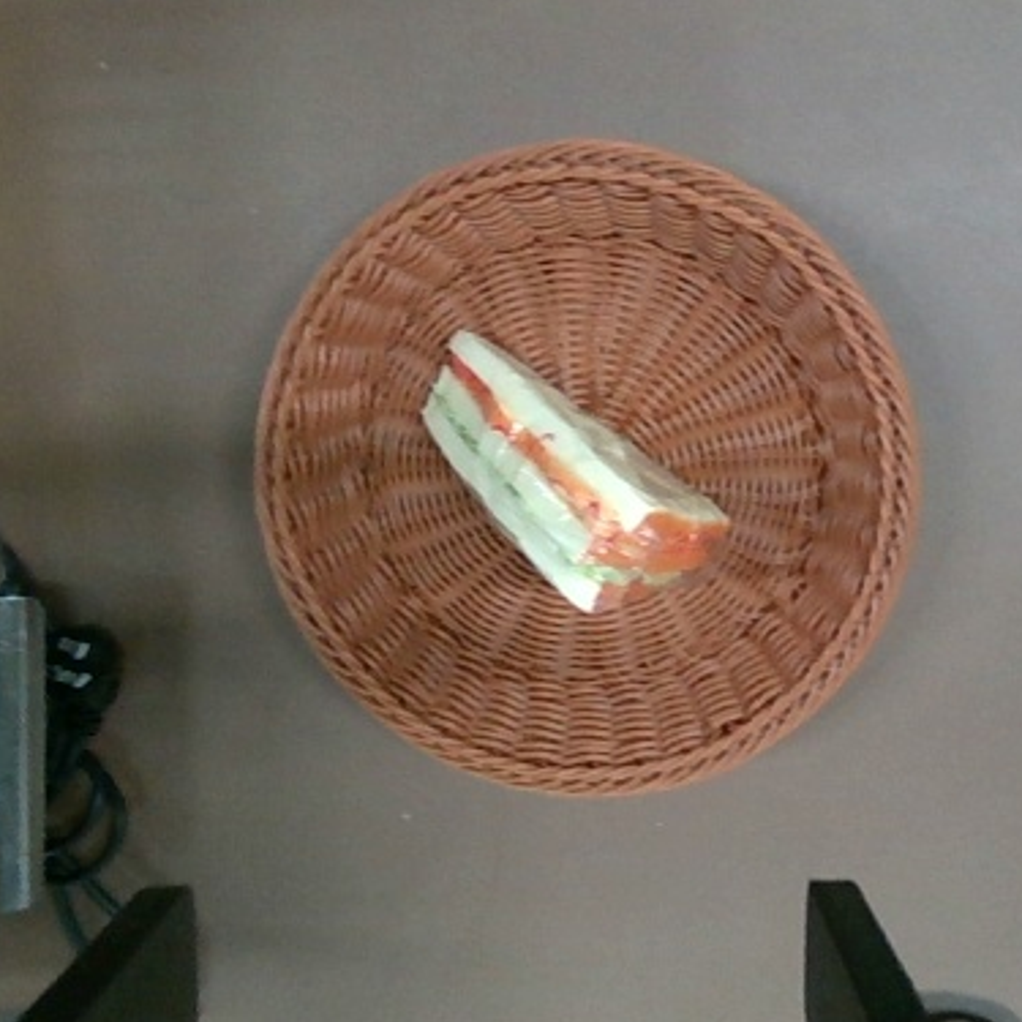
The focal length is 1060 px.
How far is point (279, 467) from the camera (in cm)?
47.1
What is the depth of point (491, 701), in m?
0.519
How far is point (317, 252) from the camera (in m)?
0.509
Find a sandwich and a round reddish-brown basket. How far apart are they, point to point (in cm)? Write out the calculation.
Sandwich: pixel (570, 472), depth ≈ 41.3 cm
Round reddish-brown basket: pixel (840, 333), depth ≈ 45.2 cm
Offset in the image plane ≈ 12.7 cm
Depth offset = 45.2 − 41.3 = 3.9 cm
Total distance = √(offset in the image plane² + depth offset²) = √(12.7² + 3.9²) = 13.3 cm
